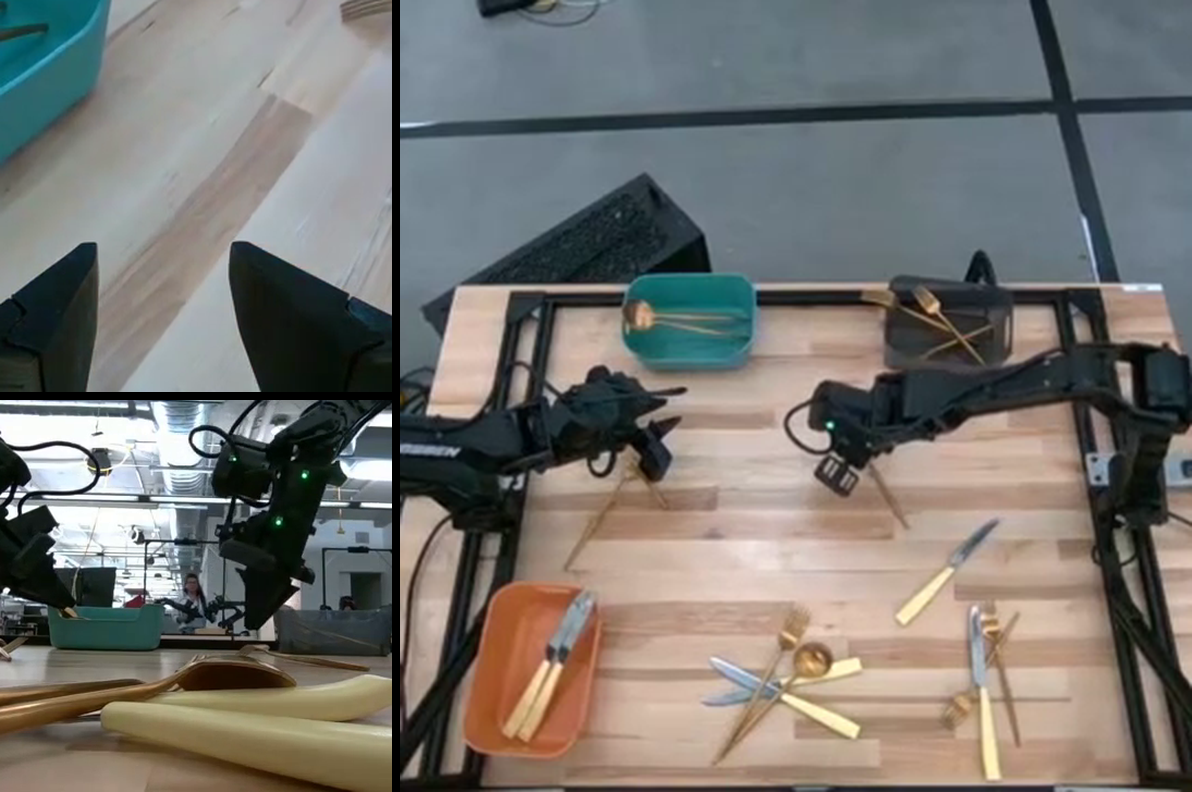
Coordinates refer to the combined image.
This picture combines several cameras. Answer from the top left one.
- Estimate how far from the lens the point at (283, 119) is. Answer in centimetres. Number only.
= 23.8
- What depth does the camera see the point at (313, 355) at (centimetres)? Number only.
= 7.3
- How far is the point at (275, 64) from me, looking through this camera (centimetres)? Number only.
= 26.3
- Along the viewing direction, how far away is the point at (370, 153) (centimetres)? Number only.
= 23.3
- Calculate the distance from the point at (211, 56) to the point at (258, 305). Answer in centimetres. Number only.
= 19.7
- In this picture, how far from the camera is the point at (82, 303) (centimetres)? Number only.
= 7.9
- What is the distance between the camera and the point at (211, 56) (centimetres)? Number only.
= 26.0
